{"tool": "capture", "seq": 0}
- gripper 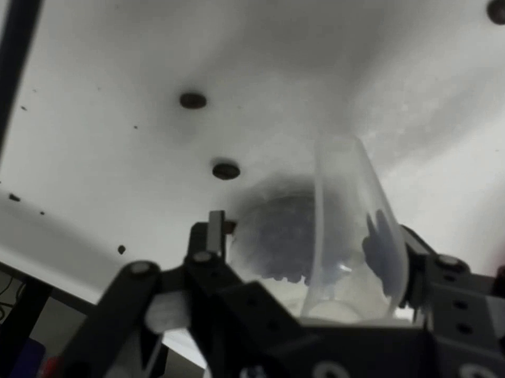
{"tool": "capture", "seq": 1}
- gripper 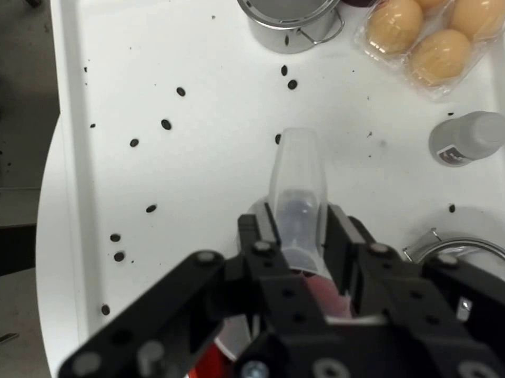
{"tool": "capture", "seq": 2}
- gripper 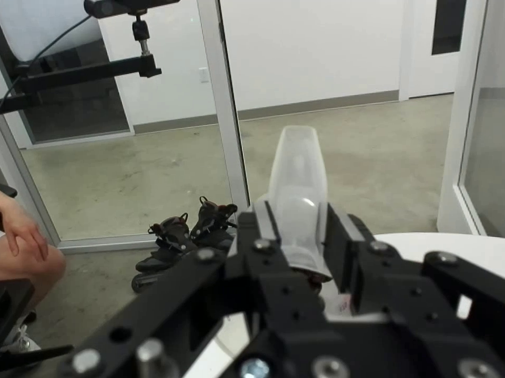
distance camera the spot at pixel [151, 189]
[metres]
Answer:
2.541 m
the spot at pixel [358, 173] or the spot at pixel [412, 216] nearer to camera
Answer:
the spot at pixel [412, 216]
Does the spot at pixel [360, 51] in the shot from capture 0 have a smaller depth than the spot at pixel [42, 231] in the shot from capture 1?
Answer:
yes
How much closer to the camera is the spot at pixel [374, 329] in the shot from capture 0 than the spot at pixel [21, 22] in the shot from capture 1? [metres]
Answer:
1.144 m
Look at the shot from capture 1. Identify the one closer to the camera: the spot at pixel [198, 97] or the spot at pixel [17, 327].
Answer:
the spot at pixel [198, 97]
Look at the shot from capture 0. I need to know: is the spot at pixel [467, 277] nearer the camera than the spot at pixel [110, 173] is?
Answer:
yes
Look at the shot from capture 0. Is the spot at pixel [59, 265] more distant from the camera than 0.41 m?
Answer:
no
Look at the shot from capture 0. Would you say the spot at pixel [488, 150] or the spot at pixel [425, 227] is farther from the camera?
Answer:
the spot at pixel [425, 227]
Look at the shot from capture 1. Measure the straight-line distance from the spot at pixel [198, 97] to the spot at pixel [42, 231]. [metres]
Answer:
0.237 m
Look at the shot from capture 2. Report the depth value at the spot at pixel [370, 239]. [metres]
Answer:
0.140 m
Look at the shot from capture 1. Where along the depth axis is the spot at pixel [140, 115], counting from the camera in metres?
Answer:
0.417 m
